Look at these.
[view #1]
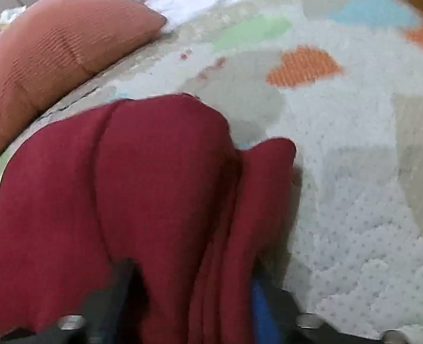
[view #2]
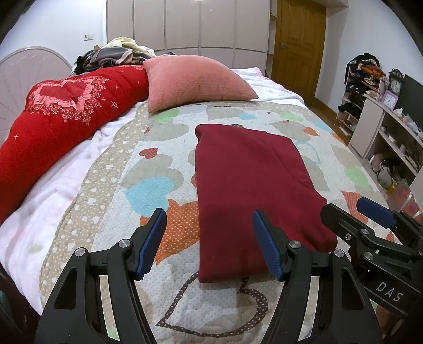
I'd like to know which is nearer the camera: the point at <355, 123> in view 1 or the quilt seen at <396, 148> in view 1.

It looks like the quilt seen at <396, 148> in view 1 is nearer.

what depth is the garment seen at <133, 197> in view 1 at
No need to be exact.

The camera is 0.13 m from the garment seen at <133, 197> in view 1.

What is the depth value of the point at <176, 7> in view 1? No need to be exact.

About 0.51 m.

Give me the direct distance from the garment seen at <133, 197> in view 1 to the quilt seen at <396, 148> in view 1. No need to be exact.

It comes to 0.14 m.

